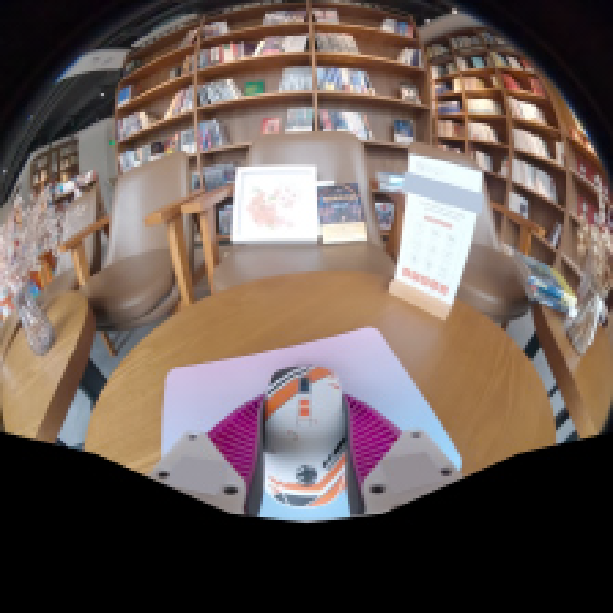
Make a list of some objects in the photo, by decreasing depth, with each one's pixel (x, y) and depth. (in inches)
1. dark blue book: [403, 129]; 51.6 in
2. brown leather armchair: [151, 242]; 32.4 in
3. white framed picture: [272, 203]; 29.9 in
4. brown leather armchair: [340, 157]; 29.9 in
5. brown leather armchair: [491, 285]; 21.6 in
6. white menu sign: [436, 236]; 11.0 in

